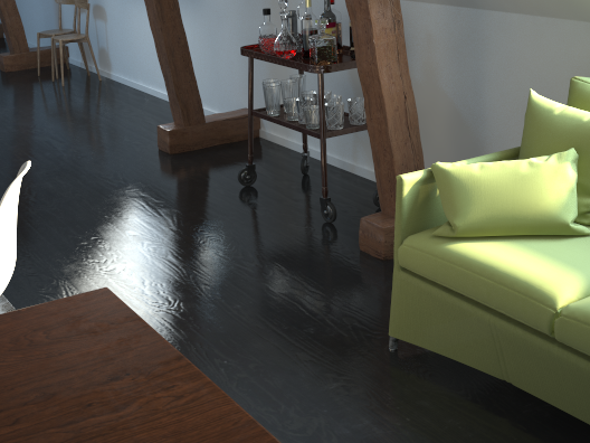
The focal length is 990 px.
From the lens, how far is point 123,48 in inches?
307

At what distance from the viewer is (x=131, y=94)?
7.53m

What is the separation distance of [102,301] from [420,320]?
181 centimetres

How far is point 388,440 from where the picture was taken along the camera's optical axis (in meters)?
2.89

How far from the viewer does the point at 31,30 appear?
9.88 m

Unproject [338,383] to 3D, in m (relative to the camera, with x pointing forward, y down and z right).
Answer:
(3.21, 0.51, 0.13)

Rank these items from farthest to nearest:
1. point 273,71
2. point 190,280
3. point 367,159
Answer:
point 273,71 > point 367,159 > point 190,280

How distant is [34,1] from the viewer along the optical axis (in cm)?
961

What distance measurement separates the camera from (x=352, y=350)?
341cm

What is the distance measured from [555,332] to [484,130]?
1.79 metres

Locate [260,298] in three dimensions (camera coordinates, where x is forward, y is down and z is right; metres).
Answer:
(3.84, 0.29, -0.13)

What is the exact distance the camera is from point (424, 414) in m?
3.01

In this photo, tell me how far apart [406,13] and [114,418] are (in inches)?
145

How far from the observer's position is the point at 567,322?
2683 mm

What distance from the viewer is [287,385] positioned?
3200mm

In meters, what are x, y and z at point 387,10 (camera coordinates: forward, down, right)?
(3.82, -0.81, 0.36)

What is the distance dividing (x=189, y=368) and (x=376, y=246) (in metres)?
2.82

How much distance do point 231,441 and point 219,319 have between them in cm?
248

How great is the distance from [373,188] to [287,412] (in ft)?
7.16

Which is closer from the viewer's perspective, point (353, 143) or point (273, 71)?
point (353, 143)

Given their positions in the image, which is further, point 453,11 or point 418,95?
point 418,95

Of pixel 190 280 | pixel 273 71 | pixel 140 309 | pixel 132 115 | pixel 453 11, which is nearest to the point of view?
pixel 140 309
